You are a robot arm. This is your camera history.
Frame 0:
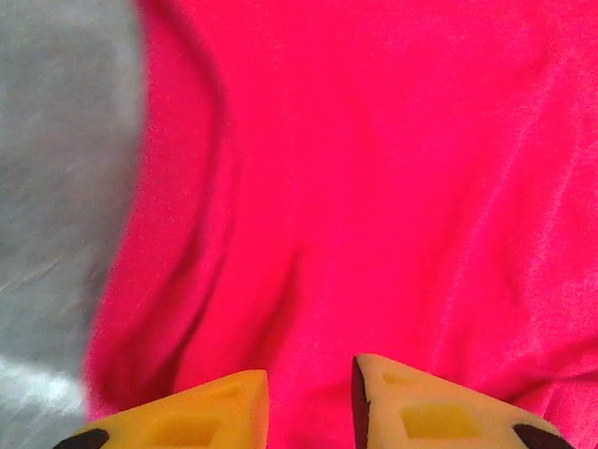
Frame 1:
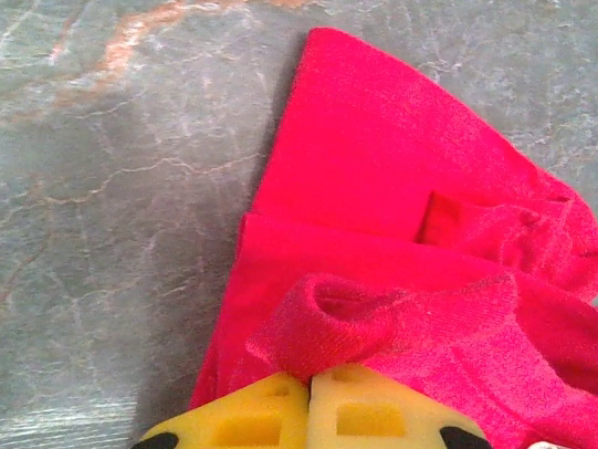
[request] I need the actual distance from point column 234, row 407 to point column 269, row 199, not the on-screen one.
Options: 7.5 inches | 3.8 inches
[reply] 3.8 inches
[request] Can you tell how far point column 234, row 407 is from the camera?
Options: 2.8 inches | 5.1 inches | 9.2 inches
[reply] 2.8 inches
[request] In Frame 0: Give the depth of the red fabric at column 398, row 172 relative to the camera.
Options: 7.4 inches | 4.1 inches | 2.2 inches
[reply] 7.4 inches
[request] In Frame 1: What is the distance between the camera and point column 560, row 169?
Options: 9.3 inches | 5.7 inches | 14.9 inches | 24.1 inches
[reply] 9.3 inches
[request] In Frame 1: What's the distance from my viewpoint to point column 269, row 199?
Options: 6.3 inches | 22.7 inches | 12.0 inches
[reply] 6.3 inches
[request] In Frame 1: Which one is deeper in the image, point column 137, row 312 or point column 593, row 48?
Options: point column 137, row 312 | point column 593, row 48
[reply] point column 593, row 48
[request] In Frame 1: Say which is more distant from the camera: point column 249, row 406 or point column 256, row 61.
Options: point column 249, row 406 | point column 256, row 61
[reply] point column 256, row 61
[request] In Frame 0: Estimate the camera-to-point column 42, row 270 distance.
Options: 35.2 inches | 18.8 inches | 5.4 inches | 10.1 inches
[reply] 5.4 inches
